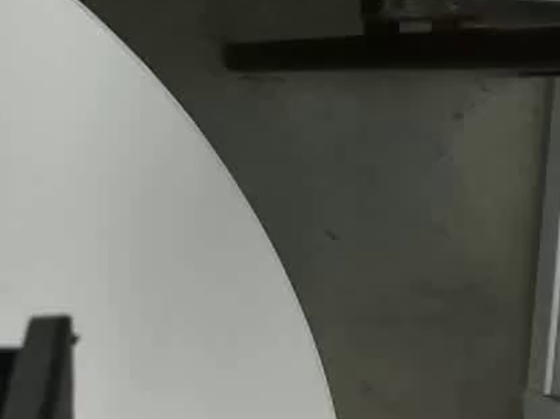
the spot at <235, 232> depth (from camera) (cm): 52.6
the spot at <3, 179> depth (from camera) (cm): 47.9
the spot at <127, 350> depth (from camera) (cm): 51.0
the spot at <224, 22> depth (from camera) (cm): 131.4
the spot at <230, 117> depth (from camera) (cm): 132.8
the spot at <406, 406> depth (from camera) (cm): 146.9
